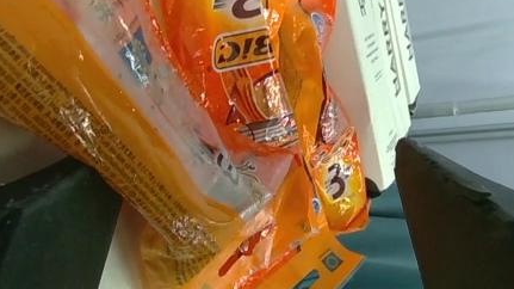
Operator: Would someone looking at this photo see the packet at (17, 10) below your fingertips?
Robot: no
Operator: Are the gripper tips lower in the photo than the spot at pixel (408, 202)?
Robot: no
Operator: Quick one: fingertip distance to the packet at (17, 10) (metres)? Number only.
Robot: 0.080
